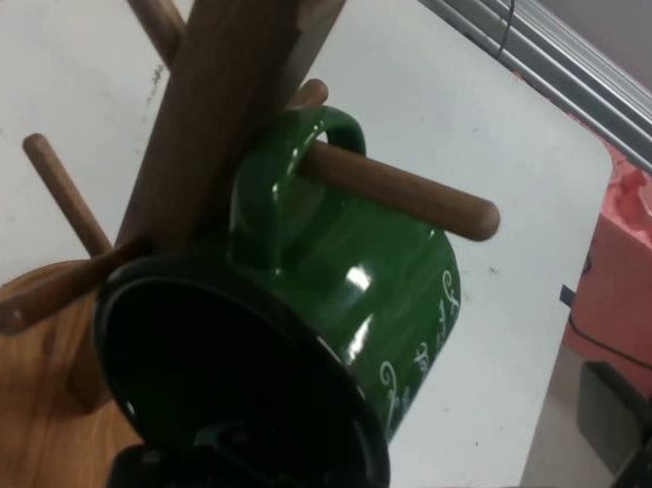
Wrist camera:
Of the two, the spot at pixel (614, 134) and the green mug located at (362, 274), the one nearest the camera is the green mug located at (362, 274).
